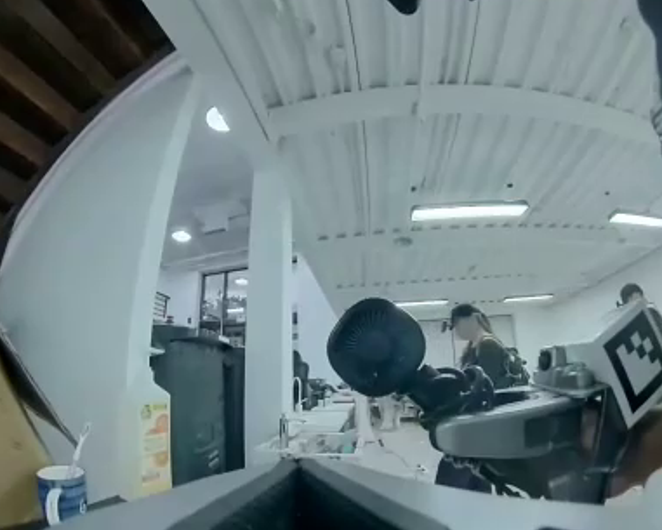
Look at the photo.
> How far does the camera sit from pixel x=228, y=124 in meters?
Pixel x=228, y=124 appears at a camera distance of 1.6 m.
> Taking depth into account, what's the distance between pixel x=235, y=106 and pixel x=471, y=238 in meters?
The actual distance between pixel x=235, y=106 and pixel x=471, y=238 is close to 3.1 m.
> Depth estimate for pixel x=235, y=106, please. Give it in meters.
As far as I can tell, pixel x=235, y=106 is 1.5 m from the camera.
> From the camera, how far is pixel x=390, y=157 in meters?
From the lens, pixel x=390, y=157 is about 2.3 m away.
> Estimate depth: pixel x=124, y=308. Give it in meters.
The estimated depth of pixel x=124, y=308 from the camera is 0.7 m.
> Work out how far pixel x=523, y=245 is from pixel x=228, y=124. Give it in meters.
The distance separating pixel x=523, y=245 and pixel x=228, y=124 is roughly 3.8 m.
> pixel x=523, y=245 further than 7 m from cam
no
